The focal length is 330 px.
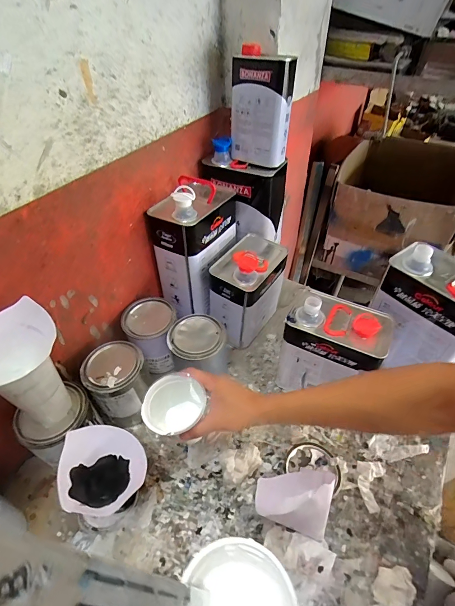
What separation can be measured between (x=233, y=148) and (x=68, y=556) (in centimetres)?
68.9

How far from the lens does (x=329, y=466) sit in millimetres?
554

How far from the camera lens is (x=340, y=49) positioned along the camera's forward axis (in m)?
0.756

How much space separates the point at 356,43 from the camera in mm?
714

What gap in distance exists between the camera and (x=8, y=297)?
447mm

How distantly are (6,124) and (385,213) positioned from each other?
2.856 ft

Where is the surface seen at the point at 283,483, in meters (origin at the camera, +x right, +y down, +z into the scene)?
(0.090, 0.288, 0.529)

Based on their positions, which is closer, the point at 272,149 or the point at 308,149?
the point at 272,149

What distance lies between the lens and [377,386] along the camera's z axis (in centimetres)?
39.5

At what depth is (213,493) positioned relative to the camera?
1.764 feet

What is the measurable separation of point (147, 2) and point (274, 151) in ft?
1.007

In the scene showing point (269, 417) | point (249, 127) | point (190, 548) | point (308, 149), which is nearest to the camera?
point (269, 417)

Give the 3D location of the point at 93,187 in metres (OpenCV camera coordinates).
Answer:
(-0.200, -0.171, 0.492)

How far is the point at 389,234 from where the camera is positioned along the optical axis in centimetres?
94.8

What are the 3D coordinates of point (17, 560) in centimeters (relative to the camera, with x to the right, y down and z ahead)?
(-8.9, 10.8, 13.9)

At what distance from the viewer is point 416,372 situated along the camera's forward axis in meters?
0.382

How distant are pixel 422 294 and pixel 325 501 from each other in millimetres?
345

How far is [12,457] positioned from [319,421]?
0.503 m

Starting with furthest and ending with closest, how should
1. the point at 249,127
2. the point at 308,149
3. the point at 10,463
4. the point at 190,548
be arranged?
the point at 308,149 > the point at 249,127 > the point at 10,463 > the point at 190,548

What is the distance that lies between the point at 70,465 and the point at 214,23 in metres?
0.761

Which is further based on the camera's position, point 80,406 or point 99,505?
point 80,406

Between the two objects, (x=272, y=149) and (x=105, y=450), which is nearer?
(x=105, y=450)

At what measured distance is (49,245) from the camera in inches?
18.79
